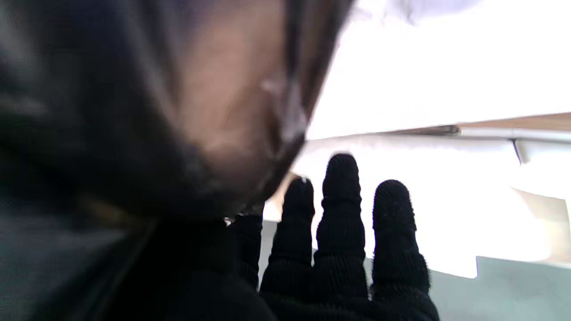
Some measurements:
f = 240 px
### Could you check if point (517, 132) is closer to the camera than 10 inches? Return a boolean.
False

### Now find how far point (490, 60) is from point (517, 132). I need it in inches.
Close to 12.7 inches.

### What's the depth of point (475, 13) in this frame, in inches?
It's roughly 7.4 inches from the lens.

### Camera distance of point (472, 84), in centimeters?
It's 24.5 centimeters away.

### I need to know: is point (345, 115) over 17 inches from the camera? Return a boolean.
False

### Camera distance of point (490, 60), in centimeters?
Around 22.0 centimeters.

